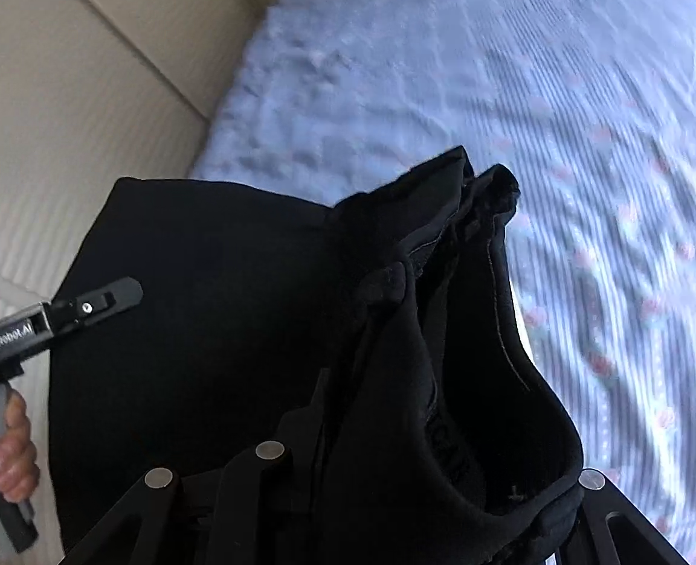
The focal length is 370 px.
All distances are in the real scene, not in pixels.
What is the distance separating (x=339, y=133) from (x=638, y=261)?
0.35m

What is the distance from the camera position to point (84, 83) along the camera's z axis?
792mm

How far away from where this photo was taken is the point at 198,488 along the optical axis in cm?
6.8

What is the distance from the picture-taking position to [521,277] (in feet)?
0.90

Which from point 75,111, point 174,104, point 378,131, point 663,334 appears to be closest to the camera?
point 663,334

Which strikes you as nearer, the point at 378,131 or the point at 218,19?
the point at 378,131

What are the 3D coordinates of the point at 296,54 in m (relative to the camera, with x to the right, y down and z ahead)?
(-0.100, -0.409, 0.579)

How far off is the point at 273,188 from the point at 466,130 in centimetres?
23.7

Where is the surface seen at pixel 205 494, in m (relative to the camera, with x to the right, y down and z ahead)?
(-0.031, 0.045, 0.067)

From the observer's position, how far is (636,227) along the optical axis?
0.788ft

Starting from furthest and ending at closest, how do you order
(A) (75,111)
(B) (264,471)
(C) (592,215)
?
(A) (75,111), (C) (592,215), (B) (264,471)

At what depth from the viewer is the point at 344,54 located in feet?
1.66

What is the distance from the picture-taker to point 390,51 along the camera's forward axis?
0.46m

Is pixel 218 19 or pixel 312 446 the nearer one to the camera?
pixel 312 446

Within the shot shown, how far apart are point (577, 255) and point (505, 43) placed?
305mm

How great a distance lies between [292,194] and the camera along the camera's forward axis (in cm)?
42.3

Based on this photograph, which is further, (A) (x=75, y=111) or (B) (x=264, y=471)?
(A) (x=75, y=111)

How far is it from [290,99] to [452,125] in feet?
0.91

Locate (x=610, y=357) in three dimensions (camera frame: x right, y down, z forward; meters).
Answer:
(0.190, 0.056, 0.219)

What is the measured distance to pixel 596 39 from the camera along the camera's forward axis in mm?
313

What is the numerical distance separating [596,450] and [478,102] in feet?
1.15

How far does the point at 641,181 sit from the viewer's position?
0.807ft

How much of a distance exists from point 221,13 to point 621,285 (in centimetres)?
181.3
